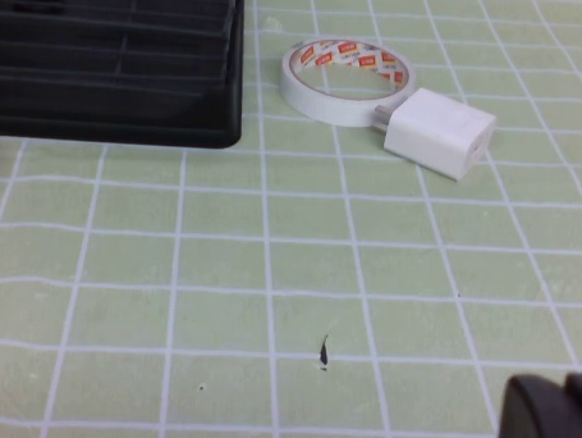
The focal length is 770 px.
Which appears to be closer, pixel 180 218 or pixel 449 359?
pixel 449 359

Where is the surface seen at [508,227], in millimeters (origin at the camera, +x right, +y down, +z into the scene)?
(125, 5, 458)

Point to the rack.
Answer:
(74, 14)

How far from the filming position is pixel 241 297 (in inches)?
15.41

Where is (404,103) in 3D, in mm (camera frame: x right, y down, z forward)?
(72, -73, 497)

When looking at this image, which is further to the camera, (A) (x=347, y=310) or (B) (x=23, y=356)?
(A) (x=347, y=310)

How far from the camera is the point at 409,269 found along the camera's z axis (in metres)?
0.42

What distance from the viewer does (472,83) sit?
1.902 feet

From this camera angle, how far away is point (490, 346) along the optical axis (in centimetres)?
38.7

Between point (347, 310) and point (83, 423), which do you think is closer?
point (83, 423)

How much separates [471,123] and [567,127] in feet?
0.32

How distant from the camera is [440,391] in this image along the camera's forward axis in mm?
364

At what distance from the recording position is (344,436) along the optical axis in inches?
13.35

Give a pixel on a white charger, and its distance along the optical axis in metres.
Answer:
[440,132], 0.478 metres

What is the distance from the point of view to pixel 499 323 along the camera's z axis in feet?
1.31

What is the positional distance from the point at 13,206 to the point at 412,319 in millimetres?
223

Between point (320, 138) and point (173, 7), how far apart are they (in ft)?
0.62

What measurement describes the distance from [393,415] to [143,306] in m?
0.13

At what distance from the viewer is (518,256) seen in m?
0.44
